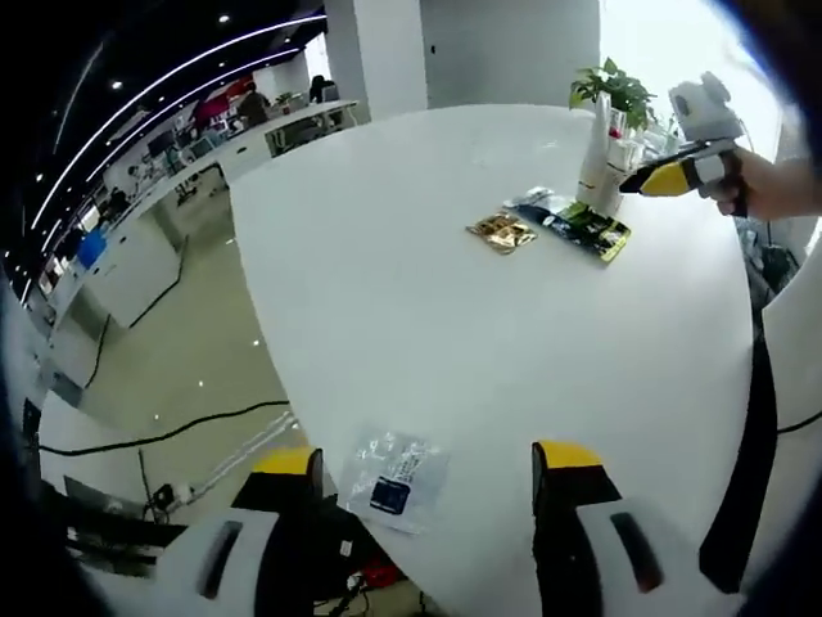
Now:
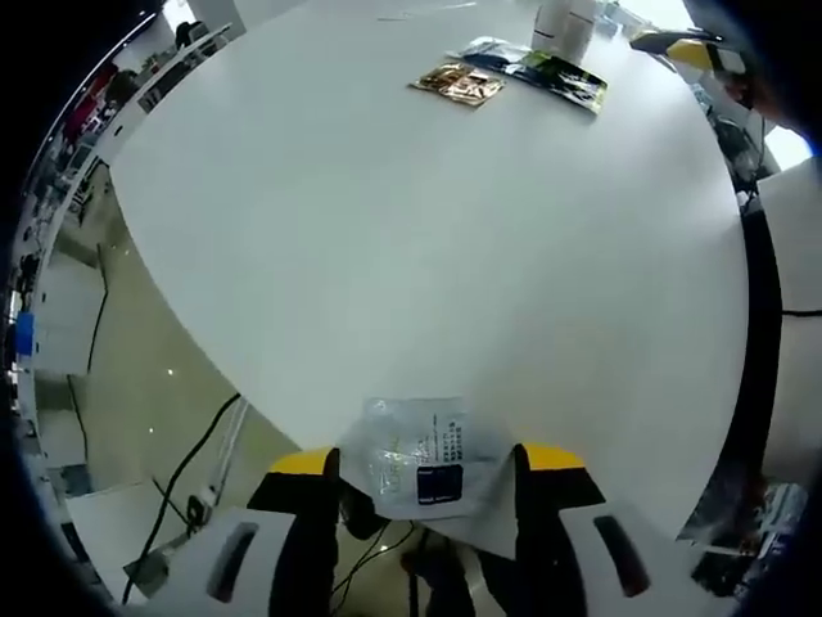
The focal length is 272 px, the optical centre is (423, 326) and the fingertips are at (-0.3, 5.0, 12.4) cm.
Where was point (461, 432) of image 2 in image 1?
[418, 463]
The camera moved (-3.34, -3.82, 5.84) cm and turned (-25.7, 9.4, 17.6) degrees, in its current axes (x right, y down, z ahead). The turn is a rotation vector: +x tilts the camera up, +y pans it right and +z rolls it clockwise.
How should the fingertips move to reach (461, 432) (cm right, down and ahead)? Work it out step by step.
In image 1: (418, 463)
Lens distortion: too large to triangulate
Estimated depth ≈ 12.2 cm
Right of the camera ≈ 1.8 cm
Down from the camera ≈ 5.1 cm
Offset = (right, down, depth) - fingertips = (1.8, 5.1, 12.2) - (-0.3, 5.0, 12.4) = (2.1, 0.1, -0.2) cm
Between the fingers? maybe
